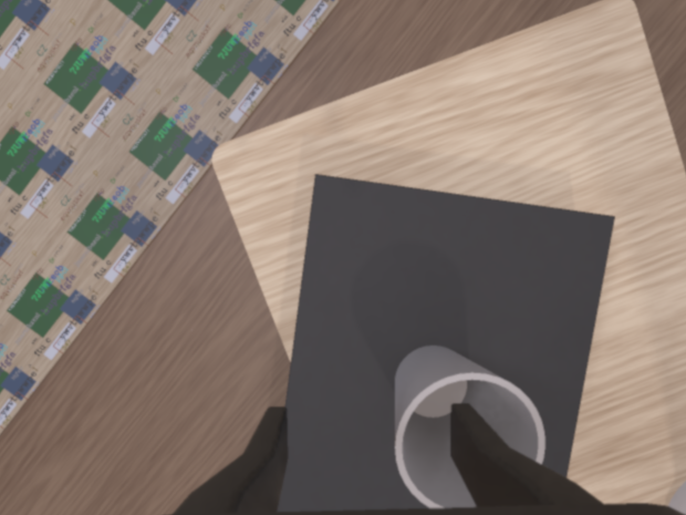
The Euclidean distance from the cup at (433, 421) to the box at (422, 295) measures 3.0 inches.
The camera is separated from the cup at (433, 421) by 10.1 inches.
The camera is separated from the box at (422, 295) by 10.2 inches.
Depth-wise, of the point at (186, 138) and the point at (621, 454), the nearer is the point at (621, 454).
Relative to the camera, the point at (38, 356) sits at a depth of 40.1 inches.
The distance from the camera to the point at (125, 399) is 12.1 inches.
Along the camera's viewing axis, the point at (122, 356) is 12.0 inches out.
